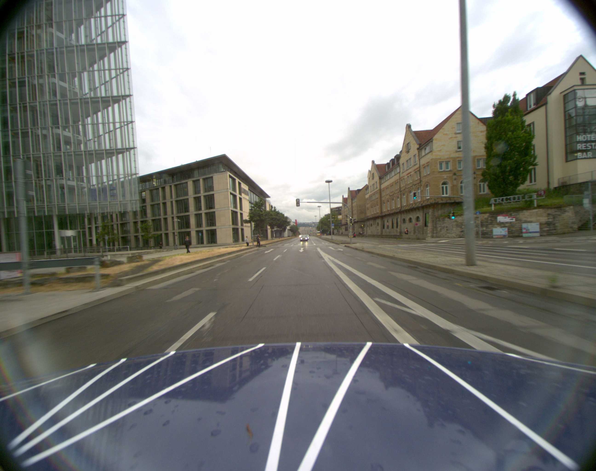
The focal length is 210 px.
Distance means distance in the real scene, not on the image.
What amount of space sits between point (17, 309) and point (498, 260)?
1732 centimetres

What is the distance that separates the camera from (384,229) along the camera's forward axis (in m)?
55.3

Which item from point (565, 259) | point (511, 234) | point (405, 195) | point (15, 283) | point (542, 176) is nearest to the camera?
point (15, 283)

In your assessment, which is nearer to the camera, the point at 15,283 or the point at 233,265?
the point at 15,283

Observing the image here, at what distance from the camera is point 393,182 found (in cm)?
4842

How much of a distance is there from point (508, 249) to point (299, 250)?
16153 millimetres

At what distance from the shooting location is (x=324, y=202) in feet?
85.7

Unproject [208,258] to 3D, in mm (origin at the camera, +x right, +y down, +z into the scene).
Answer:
(-5653, 1278, 13057)

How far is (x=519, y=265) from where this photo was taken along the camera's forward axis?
8.79 metres

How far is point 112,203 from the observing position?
29950mm

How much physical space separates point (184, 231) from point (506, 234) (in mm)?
54813

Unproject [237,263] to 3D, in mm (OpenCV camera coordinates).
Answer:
(-3733, 1579, 12767)

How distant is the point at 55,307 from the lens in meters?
5.15

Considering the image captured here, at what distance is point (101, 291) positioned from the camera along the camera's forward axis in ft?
21.1

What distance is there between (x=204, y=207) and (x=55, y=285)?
40.5 metres

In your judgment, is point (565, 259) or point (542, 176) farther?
point (542, 176)

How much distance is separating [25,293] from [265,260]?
961cm

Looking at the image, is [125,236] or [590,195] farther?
[125,236]

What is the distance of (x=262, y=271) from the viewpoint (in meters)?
9.62

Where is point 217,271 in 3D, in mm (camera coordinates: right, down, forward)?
(-4055, 1659, 10375)

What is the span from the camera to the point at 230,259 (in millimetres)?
14638

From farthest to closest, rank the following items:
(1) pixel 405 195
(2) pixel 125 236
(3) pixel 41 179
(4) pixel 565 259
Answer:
(2) pixel 125 236, (1) pixel 405 195, (3) pixel 41 179, (4) pixel 565 259

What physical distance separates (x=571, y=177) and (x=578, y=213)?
23.5 ft
